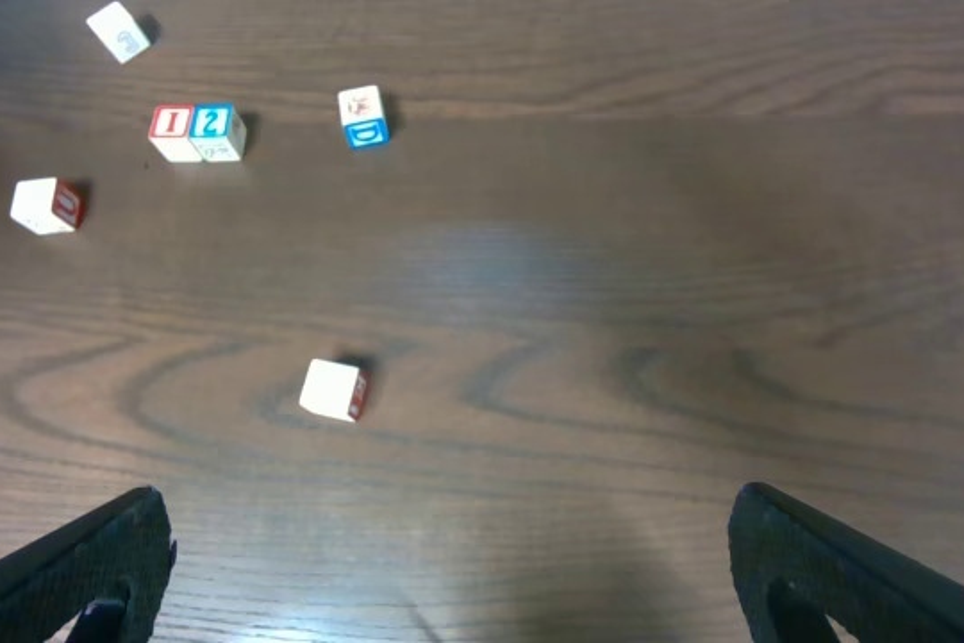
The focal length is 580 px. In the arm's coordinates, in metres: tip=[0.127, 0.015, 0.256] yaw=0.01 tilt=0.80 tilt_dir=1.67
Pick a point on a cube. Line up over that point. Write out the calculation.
Cube: pixel (332, 395)
Going straight down, the gripper lands at: (481, 539)
Offset right in the picture ≈ -0.088 m
Offset up in the picture ≈ 0.080 m
Picture right, in the arm's axes = (cos(yaw), sin(yaw)) = (cos(0.01), sin(0.01)) = (1.000, 0.010)
Picture up, in the arm's axes = (-sin(yaw), cos(yaw)) = (-0.010, 1.000)
Move = offset right × picture right + offset up × picture up = -0.088 × (1.000, 0.010) + 0.080 × (-0.010, 1.000) = (-0.089, 0.079) m
Goal = tip + move = (0.127, 0.015) + (-0.089, 0.079) = (0.038, 0.094) m
Distance to move = √((-0.089)² + 0.079²) = 0.119 m
Already lined up (within 0.02 m)? 0.119 ≥ 0.02, so no
